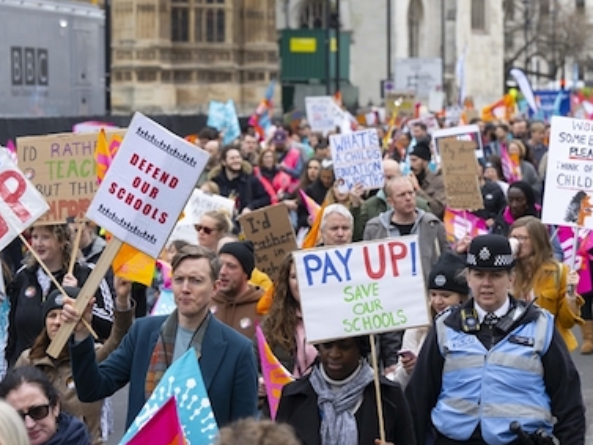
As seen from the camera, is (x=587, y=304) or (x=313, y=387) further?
(x=587, y=304)

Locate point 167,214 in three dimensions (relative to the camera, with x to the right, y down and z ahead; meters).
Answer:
(-0.50, -0.03, 7.06)

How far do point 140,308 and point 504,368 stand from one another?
18.7ft

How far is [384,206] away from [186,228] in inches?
72.8

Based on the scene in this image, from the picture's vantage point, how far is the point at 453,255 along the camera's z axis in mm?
7611

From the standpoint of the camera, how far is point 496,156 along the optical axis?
17.4 metres

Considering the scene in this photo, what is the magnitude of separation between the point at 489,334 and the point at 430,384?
29 cm

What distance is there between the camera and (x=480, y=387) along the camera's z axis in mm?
6419

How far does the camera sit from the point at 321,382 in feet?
19.8

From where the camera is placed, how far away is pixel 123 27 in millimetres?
47055

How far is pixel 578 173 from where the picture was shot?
11.3m

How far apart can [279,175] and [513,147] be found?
8.52 feet

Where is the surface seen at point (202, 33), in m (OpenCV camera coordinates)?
(-2.54, -5.08, 48.68)

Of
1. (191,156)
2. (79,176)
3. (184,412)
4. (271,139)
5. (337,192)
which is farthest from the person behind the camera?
(271,139)

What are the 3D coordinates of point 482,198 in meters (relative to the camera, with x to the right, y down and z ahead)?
(1.44, -0.18, 14.03)

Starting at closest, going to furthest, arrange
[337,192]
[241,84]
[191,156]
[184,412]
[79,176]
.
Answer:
[184,412], [191,156], [79,176], [337,192], [241,84]

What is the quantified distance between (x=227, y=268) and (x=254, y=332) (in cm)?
30

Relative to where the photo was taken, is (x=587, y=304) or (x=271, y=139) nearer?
(x=587, y=304)

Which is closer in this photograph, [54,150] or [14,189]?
[14,189]

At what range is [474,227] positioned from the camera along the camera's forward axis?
1321 centimetres

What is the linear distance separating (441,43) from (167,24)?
28261mm

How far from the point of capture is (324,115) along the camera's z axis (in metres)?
29.5

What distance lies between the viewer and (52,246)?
28.8 ft
